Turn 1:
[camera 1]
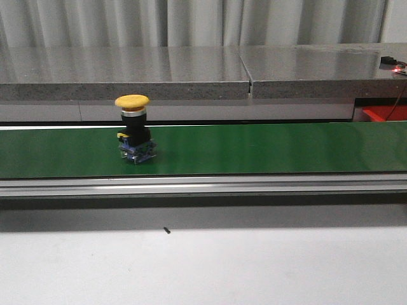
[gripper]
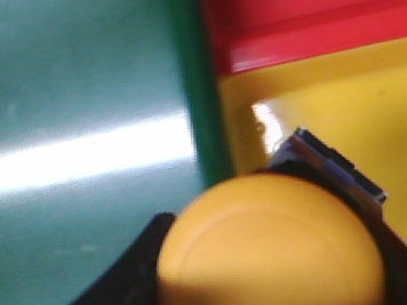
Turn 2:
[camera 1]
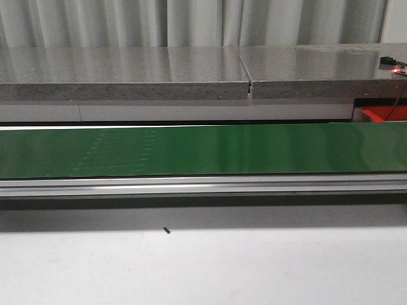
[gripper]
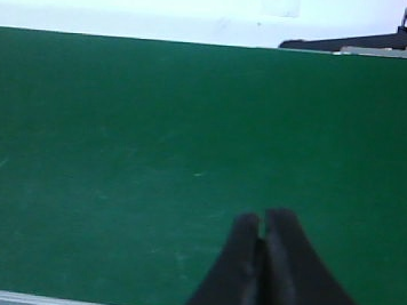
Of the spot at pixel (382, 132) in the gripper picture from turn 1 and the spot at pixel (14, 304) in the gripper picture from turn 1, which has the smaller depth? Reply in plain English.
The spot at pixel (14, 304) in the gripper picture from turn 1 is nearer.
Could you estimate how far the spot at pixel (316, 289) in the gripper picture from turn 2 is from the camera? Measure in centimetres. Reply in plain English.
The camera is 8.3 cm from the spot at pixel (316, 289) in the gripper picture from turn 2.
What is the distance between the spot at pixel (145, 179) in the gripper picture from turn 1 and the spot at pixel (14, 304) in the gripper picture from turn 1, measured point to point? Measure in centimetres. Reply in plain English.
Estimated: 7.0 cm.
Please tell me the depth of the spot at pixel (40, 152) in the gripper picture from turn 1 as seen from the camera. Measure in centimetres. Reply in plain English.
About 22.8 cm.
